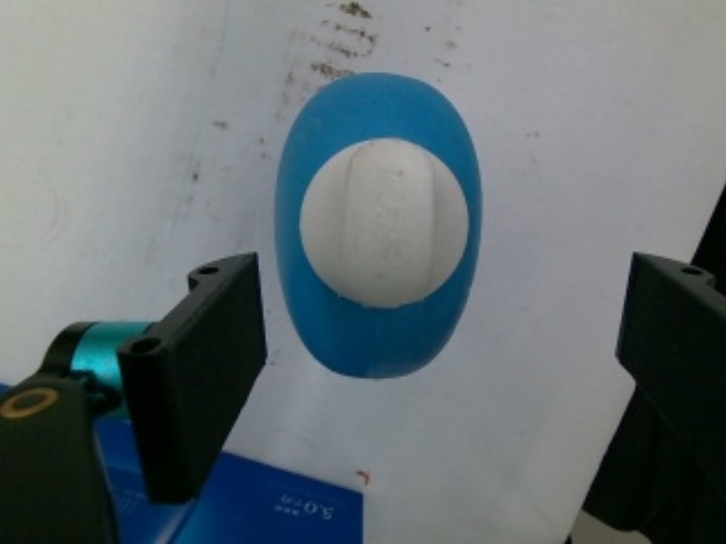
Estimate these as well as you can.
**Question:** I need the width of the cap.
**Answer:** roughly 3.2cm

**Question:** Say the depth of the cap.
**Answer:** I'd say 8.8cm.

